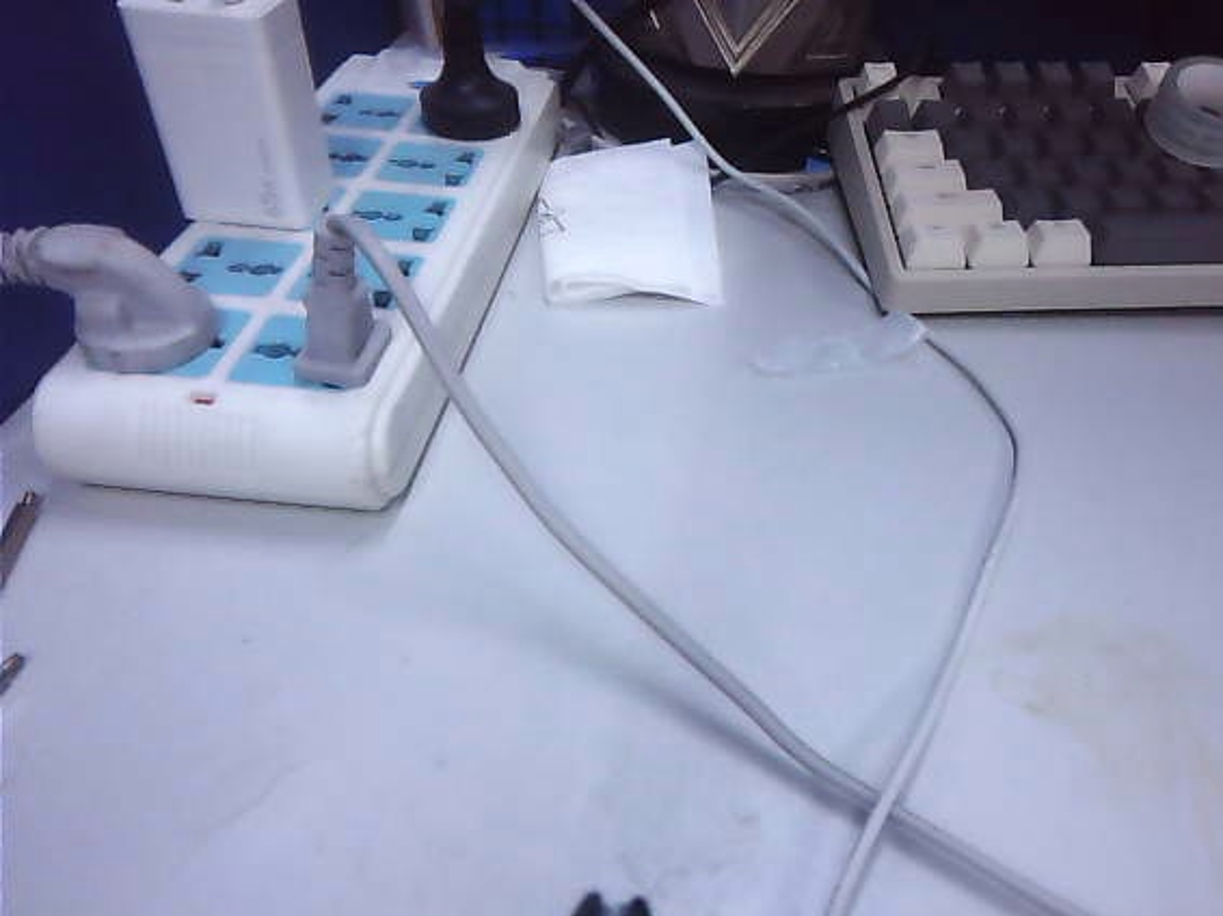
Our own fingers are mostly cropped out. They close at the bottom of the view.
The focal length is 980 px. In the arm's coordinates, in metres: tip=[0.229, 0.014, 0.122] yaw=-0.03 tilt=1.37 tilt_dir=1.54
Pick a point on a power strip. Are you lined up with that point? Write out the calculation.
Power strip: at (281, 325)
Where the gripper would land, going straight down: below the image
Gap right in the image ≈ -0.119 m
Gap up in the image ≈ 0.215 m
Image right, in the arm's axes = (cos(yaw), sin(yaw)) = (cos(-0.03), sin(-0.03)) = (1.000, -0.030)
Image up, in the arm's axes = (-sin(yaw), cos(yaw)) = (0.030, 1.000)
Move = gap right · image right + gap up · image up = -0.119 · (1.000, -0.030) + 0.215 · (0.030, 1.000) = (-0.113, 0.219) m
New position = tip + move = (0.229, 0.014) + (-0.113, 0.219) = (0.116, 0.233) m
Length of the move = √((-0.113)² + 0.219²) = 0.246 m
Lined up (within 0.02 m)? 0.246 ≥ 0.02, so no
